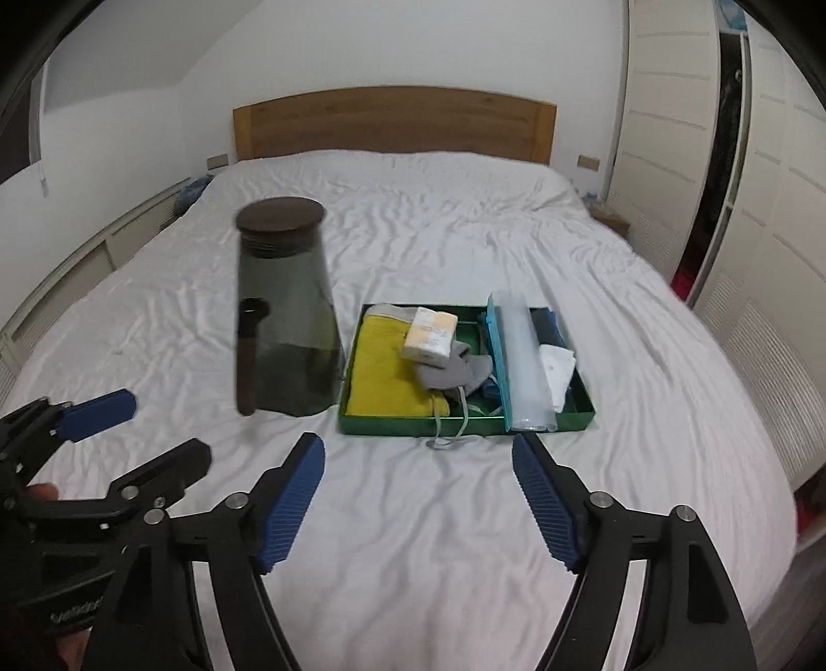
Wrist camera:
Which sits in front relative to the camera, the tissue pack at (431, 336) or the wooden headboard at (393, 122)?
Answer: the tissue pack
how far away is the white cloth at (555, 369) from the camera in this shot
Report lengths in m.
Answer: 0.356 m
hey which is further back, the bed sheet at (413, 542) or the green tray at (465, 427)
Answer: the green tray
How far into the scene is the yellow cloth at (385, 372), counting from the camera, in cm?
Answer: 37.4 cm
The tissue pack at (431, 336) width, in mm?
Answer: 50 mm
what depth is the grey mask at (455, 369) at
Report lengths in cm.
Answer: 34.9 cm
